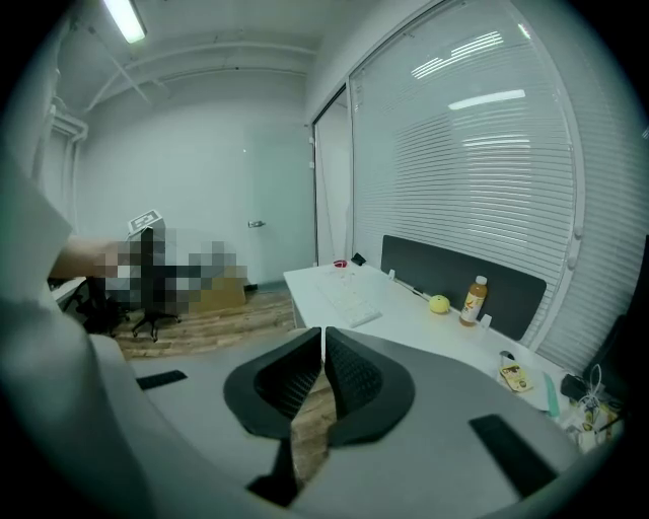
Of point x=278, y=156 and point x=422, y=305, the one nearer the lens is point x=422, y=305.
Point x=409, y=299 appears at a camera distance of 62 cm.
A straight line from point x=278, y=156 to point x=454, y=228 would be 193 cm long.
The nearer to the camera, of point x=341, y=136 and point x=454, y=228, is point x=454, y=228.
